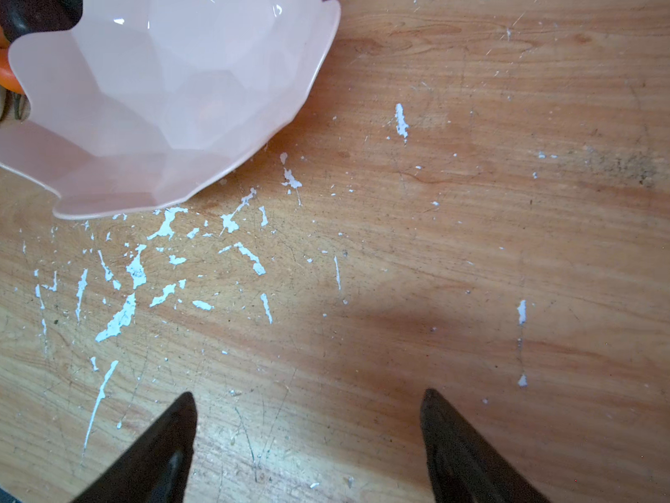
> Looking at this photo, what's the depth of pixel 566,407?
6.0 inches.
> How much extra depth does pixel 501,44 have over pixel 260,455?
2.3 inches.
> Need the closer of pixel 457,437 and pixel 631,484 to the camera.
Pixel 457,437.
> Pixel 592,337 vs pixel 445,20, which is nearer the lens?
Pixel 592,337.
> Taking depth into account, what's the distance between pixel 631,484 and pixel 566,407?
1.3 inches.
